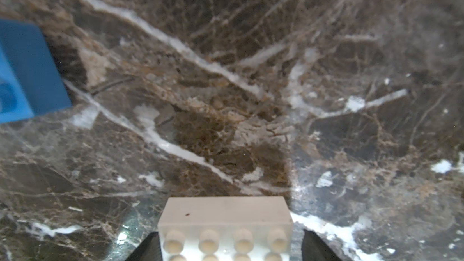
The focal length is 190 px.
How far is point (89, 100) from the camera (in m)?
0.09
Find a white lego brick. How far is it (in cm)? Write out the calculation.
Position in the image: (223, 236)
Edge pixels: (159, 239), (290, 237)
Apparent size = √((290 − 159)² + (239 − 237)²) = 131 px
Actual size ≈ 6.2 cm
Depth = focal length × actual size / apparent size = 190 × 6.2 / 131 = 9.0 cm
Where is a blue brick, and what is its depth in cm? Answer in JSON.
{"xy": [13, 84], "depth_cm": 6.5}
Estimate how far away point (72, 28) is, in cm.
7.7
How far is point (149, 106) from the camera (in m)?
0.09
